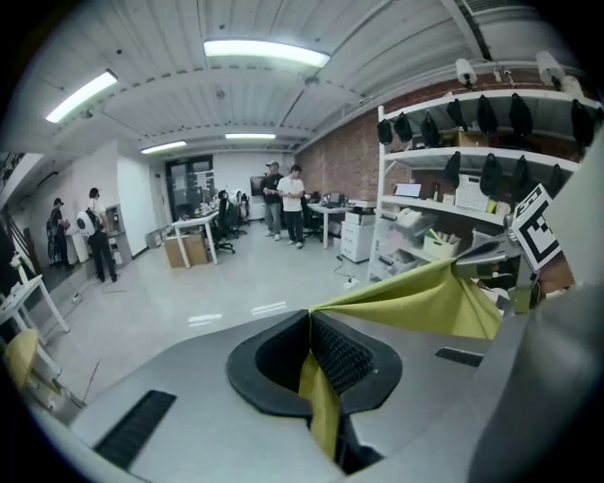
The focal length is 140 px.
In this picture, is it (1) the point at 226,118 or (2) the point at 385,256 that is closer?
(2) the point at 385,256

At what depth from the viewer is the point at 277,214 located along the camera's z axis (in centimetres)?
299.0

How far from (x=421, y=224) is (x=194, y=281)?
2.655 meters

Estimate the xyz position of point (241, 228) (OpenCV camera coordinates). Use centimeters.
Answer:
(-205.1, -36.7, 420.0)

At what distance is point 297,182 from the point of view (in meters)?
2.463

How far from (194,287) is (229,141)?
3.983m

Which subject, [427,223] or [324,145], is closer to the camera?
[427,223]

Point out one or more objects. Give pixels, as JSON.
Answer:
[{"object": "cloth", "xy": [415, 302]}]

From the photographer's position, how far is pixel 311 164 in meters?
3.913

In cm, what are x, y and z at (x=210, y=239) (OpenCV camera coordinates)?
(-145.2, -2.1, 192.2)

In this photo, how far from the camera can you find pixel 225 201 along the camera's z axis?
2.187 m

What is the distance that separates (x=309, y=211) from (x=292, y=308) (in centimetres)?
220.4

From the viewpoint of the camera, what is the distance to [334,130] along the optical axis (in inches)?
108.53

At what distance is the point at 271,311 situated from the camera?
1.232 meters

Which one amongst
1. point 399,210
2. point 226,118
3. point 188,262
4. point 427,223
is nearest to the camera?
point 427,223

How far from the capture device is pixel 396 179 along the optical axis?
1.740 meters

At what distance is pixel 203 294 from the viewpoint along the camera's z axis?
1376 mm

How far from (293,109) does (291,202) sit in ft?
6.944
